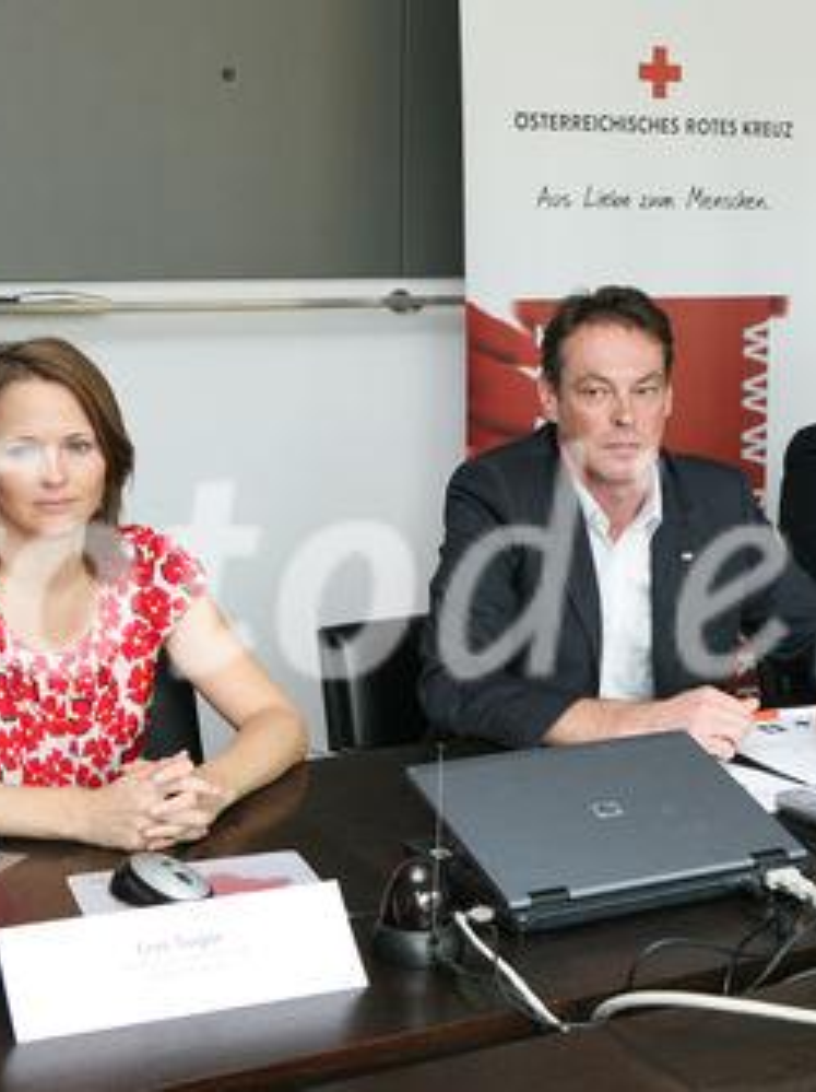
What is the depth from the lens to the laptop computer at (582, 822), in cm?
173.9
